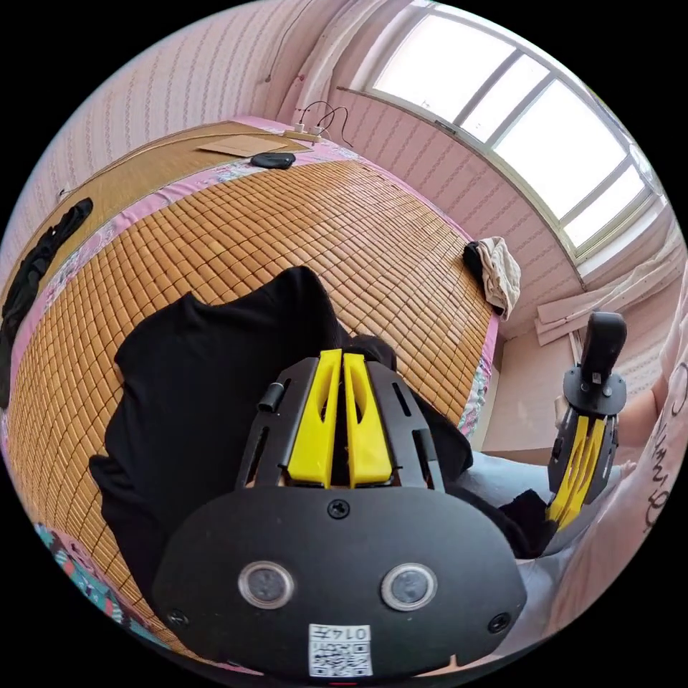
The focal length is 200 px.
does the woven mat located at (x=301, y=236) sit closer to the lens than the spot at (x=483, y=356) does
Yes
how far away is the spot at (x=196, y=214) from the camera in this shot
In camera coordinates, the spot at (x=196, y=214) has a depth of 36.7 centimeters.
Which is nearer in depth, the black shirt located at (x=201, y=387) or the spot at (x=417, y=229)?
When the black shirt located at (x=201, y=387) and the spot at (x=417, y=229) are compared by distance to the camera, the closer is the black shirt located at (x=201, y=387).
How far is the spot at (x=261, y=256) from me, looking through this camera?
The camera depth at the spot at (x=261, y=256) is 38.4 centimeters.
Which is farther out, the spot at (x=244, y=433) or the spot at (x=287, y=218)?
Of the spot at (x=244, y=433) and the spot at (x=287, y=218), the one with the larger depth is the spot at (x=287, y=218).
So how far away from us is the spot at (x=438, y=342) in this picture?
The spot at (x=438, y=342) has a depth from the camera of 46.6 centimeters.
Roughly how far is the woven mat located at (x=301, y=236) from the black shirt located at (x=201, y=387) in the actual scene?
The woven mat located at (x=301, y=236) and the black shirt located at (x=201, y=387) sit about 40.7 centimeters from each other.
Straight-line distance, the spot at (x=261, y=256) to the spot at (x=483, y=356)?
The actual distance between the spot at (x=261, y=256) and the spot at (x=483, y=356) is close to 64.9 centimeters.
